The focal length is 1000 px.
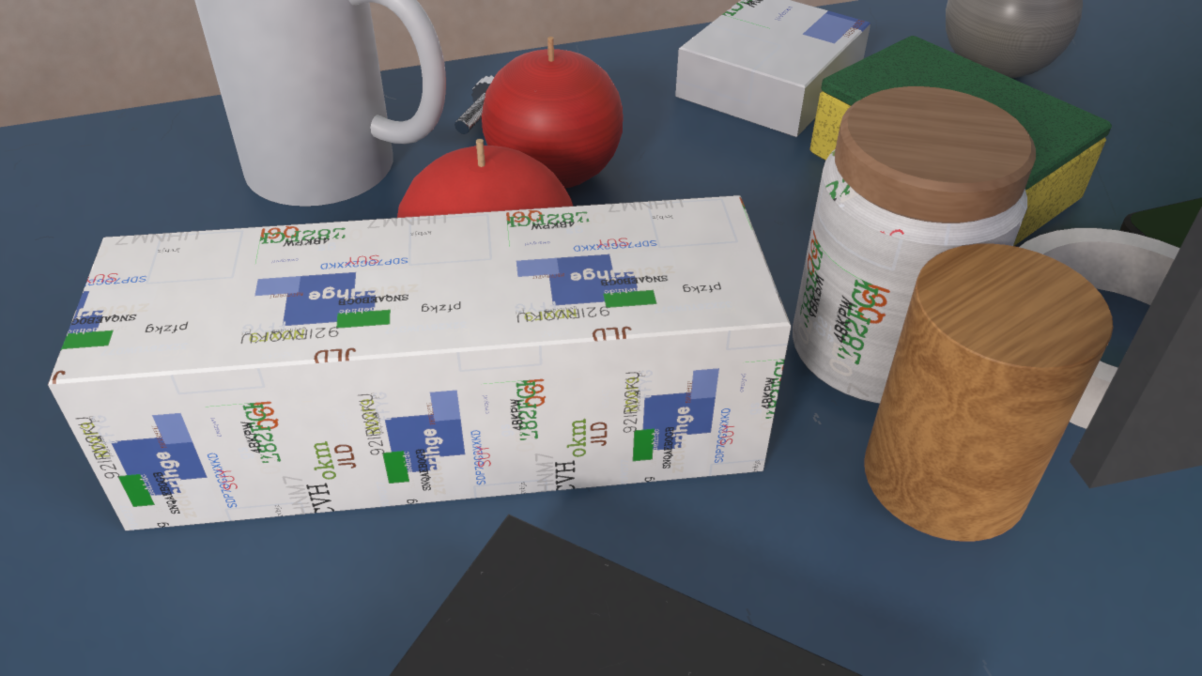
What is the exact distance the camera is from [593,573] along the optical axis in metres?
0.280

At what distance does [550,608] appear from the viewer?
272 millimetres

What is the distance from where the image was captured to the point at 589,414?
313 mm

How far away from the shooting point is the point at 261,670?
0.290 metres

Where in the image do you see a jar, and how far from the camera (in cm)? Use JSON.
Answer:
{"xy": [899, 218], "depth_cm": 31.3}

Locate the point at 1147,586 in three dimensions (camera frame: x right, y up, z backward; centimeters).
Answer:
(17.0, -7.8, -31.3)

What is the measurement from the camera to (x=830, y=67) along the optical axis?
1.640 feet

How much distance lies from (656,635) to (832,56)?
336 millimetres

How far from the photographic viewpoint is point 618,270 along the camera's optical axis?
314mm

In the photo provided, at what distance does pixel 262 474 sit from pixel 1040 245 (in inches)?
11.95

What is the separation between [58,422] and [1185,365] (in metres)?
0.349

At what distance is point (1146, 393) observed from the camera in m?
0.205

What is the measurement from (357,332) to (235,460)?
59mm

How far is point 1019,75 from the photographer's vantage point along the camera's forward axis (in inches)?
20.71

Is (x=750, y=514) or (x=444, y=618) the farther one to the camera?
(x=750, y=514)

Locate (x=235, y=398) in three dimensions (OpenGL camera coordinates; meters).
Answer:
(-0.105, -0.017, -0.289)

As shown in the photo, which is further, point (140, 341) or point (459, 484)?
point (459, 484)
